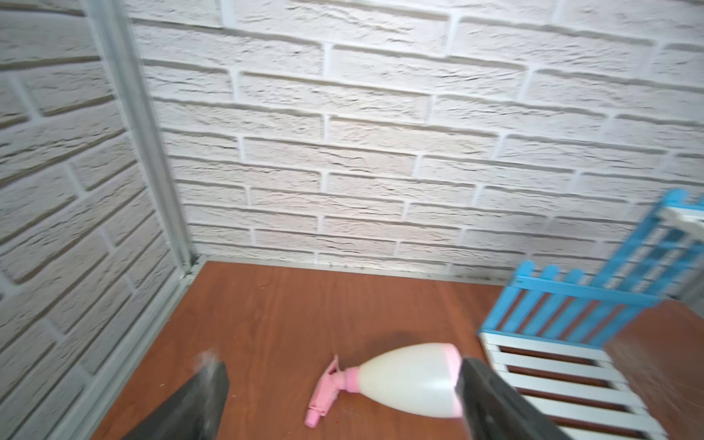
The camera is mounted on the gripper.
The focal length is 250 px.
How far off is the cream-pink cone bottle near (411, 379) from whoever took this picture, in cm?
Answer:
32
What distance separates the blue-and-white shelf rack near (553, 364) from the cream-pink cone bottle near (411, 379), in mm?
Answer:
285
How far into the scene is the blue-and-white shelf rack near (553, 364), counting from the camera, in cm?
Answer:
42
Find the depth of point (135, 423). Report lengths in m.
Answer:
0.30
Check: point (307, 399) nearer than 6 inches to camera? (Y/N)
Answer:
N
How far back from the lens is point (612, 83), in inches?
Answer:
16
